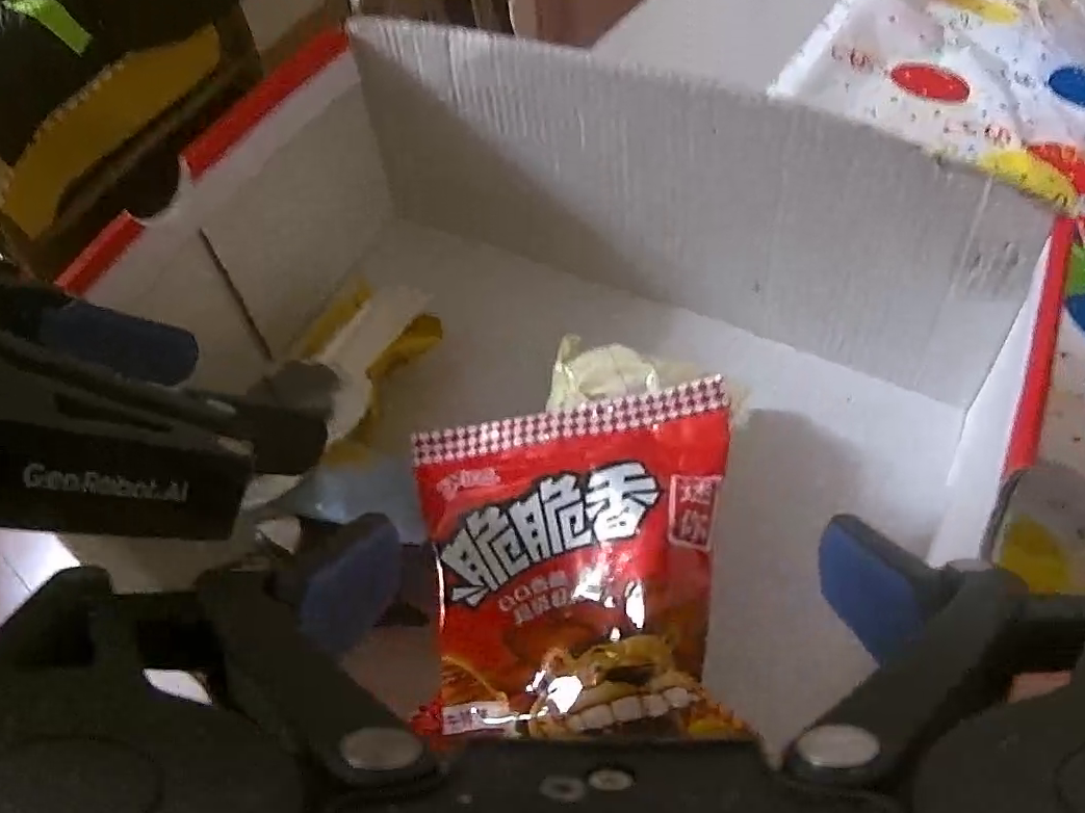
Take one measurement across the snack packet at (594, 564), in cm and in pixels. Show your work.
Physical span ≈ 7.3 cm
Endpoints: (439, 574), (709, 558)
Span in pixels = √((709 - 439)² + (574 - 558)²) = 270 px
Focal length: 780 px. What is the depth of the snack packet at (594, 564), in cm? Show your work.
Depth = focal length × physical span / span in pixels = 780 × 7.3 / 270 = 21.1 cm
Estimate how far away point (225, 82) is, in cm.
161.7
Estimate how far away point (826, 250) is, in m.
0.256
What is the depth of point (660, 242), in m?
0.294
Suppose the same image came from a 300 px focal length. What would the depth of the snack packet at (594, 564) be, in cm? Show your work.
Depth = focal length × physical span / span in pixels = 300 × 7.3 / 270 = 8.1 cm
